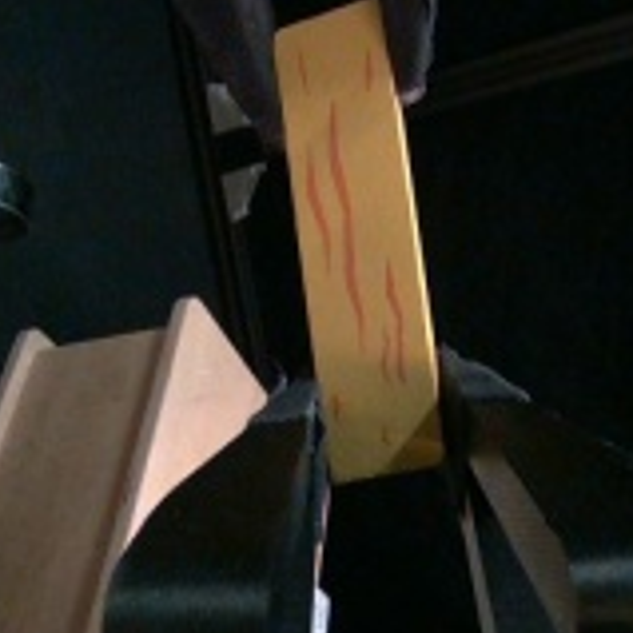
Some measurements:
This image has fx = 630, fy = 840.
depth at pixel x=420, y=360 (cm) ... 12.7
pixel x=193, y=583 observed depth (cm) ... 7.3
depth reading for pixel x=619, y=555 (cm) ... 7.1
Distance (pixel x=420, y=360, pixel x=308, y=212) (cm) ... 3.2
closer to viewer pixel x=236, y=567 vs pixel x=308, y=212 ... pixel x=236, y=567
camera-to-pixel x=495, y=547 distance (cm) ... 11.3
pixel x=404, y=212 depth estimate (cm) ... 12.7
spatial distance pixel x=193, y=583 to pixel x=236, y=567 (cm) ... 0.5
